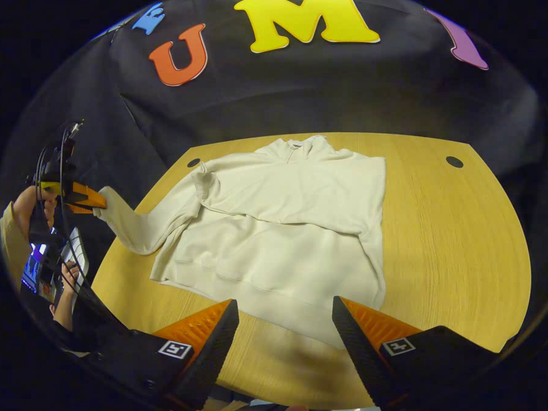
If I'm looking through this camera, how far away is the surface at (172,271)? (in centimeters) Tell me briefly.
Roughly 33.8 cm from the viewpoint.
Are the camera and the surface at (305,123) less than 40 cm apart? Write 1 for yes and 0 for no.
0
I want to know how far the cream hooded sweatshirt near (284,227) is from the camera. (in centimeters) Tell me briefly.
Its depth is about 34.3 cm.
